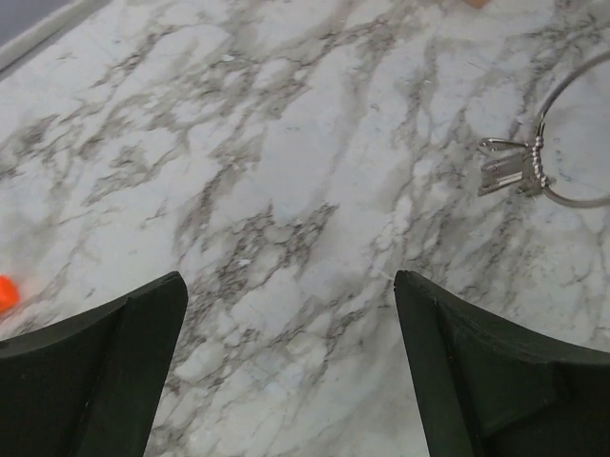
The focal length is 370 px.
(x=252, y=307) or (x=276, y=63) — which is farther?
(x=276, y=63)

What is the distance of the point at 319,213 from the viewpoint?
0.32m

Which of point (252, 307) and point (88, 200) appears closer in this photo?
point (252, 307)

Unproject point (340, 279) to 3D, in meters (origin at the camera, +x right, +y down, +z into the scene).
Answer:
(0.026, 0.037, 0.300)

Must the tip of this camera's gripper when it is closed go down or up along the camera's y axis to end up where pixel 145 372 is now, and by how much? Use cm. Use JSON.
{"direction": "down", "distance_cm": 2.3}

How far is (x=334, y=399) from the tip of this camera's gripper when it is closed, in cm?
16.6

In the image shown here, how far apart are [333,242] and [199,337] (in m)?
0.13

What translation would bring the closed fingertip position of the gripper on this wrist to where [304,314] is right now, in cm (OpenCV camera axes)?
(0.4, 4.5, 14.4)

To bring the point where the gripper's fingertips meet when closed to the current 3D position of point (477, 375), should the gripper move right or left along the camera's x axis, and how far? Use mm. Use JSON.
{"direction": "right", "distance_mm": 44}

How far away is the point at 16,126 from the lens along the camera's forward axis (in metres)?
0.34

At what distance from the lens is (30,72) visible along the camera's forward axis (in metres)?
0.36

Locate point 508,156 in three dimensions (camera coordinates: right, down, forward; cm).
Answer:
(17.7, -6.8, 32.8)

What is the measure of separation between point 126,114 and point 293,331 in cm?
25.2

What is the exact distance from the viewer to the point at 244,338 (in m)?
0.29

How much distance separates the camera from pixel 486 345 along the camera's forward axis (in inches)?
3.04

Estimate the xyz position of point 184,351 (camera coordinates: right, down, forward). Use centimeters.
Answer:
(-9.6, 9.1, 28.6)

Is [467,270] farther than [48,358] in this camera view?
Yes

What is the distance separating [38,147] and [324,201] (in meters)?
0.27

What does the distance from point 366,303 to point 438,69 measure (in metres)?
0.23

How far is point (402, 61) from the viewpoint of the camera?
0.36m

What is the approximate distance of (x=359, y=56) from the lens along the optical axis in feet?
1.18

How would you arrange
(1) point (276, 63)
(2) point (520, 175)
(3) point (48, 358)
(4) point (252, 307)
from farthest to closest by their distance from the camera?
(1) point (276, 63), (2) point (520, 175), (4) point (252, 307), (3) point (48, 358)

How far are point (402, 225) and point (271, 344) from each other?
0.471 feet

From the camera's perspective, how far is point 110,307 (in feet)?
0.34

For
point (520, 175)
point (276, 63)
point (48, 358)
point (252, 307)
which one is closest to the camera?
point (48, 358)

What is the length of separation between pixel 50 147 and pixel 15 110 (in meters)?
0.06

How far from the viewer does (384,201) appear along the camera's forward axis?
318mm
